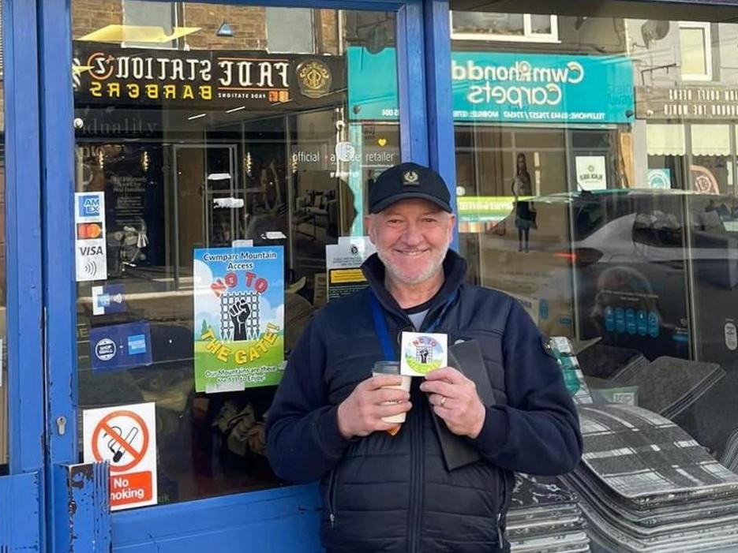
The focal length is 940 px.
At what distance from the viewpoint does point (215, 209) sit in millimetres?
2724

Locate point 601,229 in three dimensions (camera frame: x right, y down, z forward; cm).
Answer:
(142, -28, 576)

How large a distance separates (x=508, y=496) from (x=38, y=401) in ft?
3.89

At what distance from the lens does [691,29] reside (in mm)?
4617

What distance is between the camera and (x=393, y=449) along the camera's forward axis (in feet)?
7.16

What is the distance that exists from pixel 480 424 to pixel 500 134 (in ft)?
11.7

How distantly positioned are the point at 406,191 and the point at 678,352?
3.33 meters

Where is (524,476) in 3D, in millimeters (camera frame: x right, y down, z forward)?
(472, 609, 2862)

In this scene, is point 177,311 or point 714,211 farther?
point 714,211

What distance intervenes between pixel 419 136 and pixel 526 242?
10.3ft

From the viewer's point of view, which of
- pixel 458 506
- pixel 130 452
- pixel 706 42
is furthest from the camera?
pixel 706 42

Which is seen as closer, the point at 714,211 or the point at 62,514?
the point at 62,514

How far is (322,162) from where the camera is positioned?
2881 mm

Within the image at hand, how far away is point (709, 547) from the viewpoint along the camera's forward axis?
2.89 meters

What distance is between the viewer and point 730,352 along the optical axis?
497 cm

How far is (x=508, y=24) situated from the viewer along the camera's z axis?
14.5ft

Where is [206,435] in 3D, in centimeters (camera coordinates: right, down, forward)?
(-47, 46, 273)

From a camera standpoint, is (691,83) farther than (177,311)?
Yes

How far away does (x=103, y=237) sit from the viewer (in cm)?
251

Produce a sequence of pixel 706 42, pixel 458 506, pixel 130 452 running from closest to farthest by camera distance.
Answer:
pixel 458 506 < pixel 130 452 < pixel 706 42

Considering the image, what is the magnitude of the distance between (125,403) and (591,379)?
108 inches

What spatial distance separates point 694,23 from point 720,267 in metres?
1.50

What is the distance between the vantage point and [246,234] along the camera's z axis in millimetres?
2739
